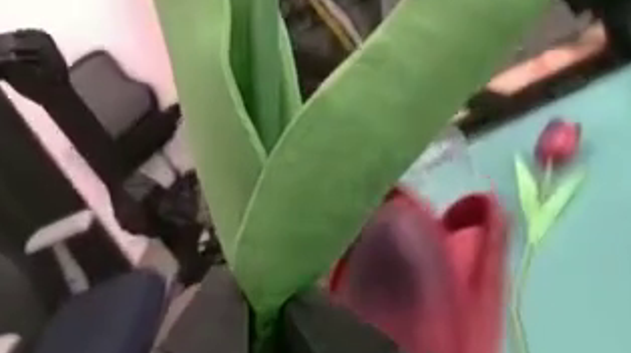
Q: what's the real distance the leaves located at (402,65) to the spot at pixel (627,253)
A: 51.4 cm
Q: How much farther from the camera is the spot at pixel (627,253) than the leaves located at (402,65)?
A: 45.5 cm
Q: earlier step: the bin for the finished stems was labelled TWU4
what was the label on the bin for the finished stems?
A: the bin was labelled TWU4.
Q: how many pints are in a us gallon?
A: there are 8 pints in a us gallon.
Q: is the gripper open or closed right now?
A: closed on a green stem
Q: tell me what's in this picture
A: big green leaves up close, a blurry red flower-like shape behind them, a red tulip lying on a teal surface, and office chairs off to the left.
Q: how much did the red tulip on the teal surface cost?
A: can't tell from the photo
